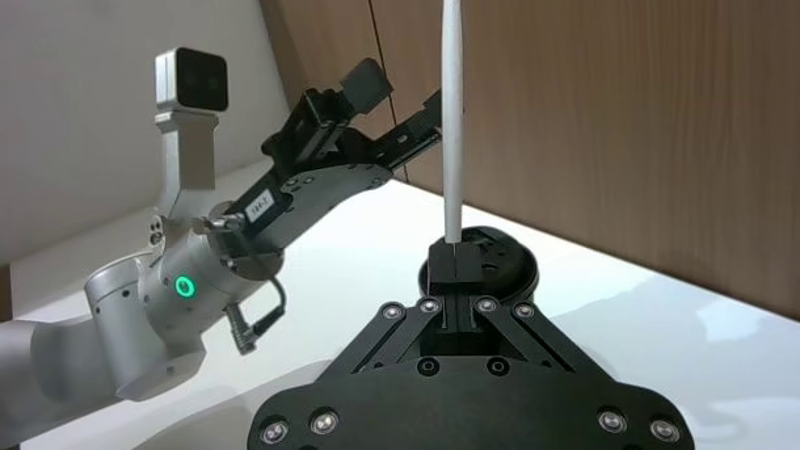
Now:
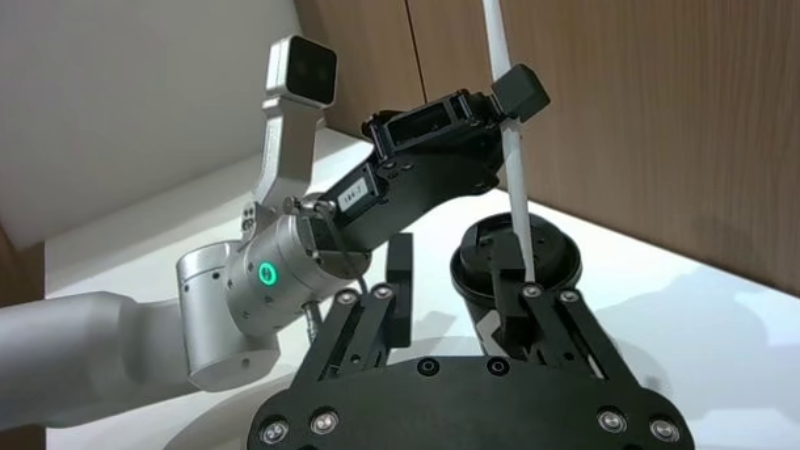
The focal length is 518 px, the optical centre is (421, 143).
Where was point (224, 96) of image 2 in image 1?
hidden
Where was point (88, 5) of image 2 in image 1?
[56, 26]
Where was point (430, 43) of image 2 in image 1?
[397, 64]
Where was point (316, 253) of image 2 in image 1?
moved
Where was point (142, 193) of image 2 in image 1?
[110, 213]
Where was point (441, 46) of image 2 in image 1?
[407, 67]
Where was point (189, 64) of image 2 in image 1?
hidden
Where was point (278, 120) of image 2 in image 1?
moved
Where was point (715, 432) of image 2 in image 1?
hidden
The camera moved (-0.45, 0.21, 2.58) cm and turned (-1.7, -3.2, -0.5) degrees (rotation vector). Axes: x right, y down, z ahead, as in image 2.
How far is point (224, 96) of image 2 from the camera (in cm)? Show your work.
In image 1: hidden, so can't triangulate
Estimated depth: about 92.3 cm
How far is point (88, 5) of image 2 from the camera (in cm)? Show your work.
In image 1: (56, 26)
Lens distortion: small
With the camera's turn undone = (56, 26) rotated by (1.7, 3.2, 0.5) degrees = (96, 11)
Shift in x = 96 - 88 = 8 px, too small to triangulate
Estimated depth: about 77.3 cm
